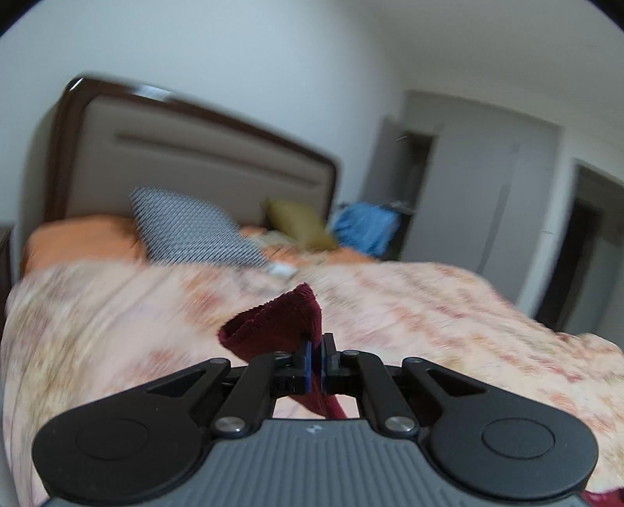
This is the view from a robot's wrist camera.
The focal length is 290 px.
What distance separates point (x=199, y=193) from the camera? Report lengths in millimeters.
Looks like 1228 millimeters.
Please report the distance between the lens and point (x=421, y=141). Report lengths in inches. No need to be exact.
Close to 116 inches.
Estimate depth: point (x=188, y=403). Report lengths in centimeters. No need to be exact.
7 centimeters from the camera.
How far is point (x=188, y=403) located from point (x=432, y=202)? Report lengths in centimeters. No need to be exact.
That's roughly 300 centimeters.
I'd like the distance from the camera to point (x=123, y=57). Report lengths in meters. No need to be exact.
It's 0.83 meters away.
